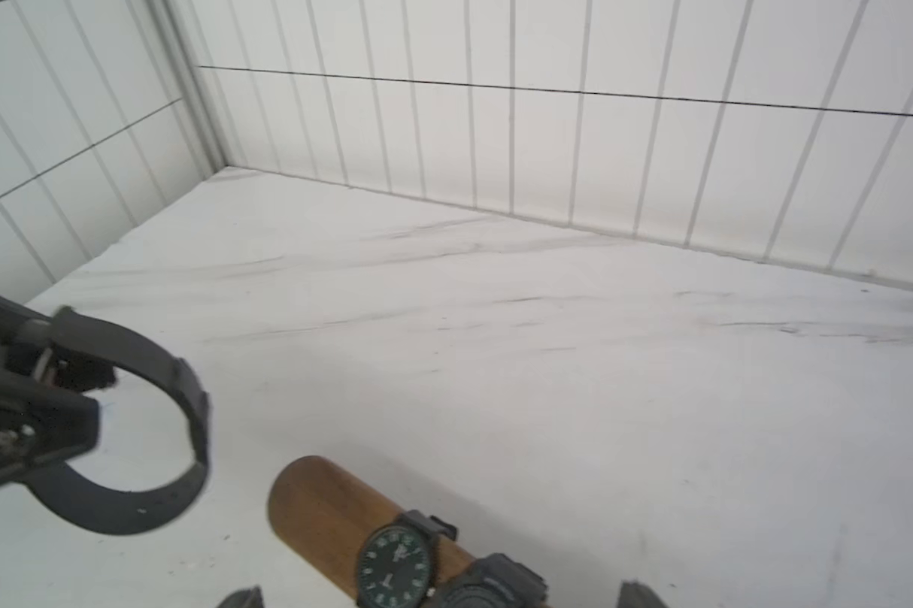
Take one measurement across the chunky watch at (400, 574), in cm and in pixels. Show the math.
True size ≈ 4.2 cm
Endpoints: (359, 554), (431, 589)
Apparent size = √((431 - 359)² + (589 - 554)²) = 80 px
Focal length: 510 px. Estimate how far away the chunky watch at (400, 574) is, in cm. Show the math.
Depth = focal length × true size / apparent size = 510 × 4.2 / 80 = 26.8 cm
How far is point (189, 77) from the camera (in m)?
0.78
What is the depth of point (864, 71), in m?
0.42
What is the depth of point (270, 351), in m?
0.52
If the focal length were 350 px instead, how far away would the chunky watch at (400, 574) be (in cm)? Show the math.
Depth = focal length × true size / apparent size = 350 × 4.2 / 80 = 18.4 cm
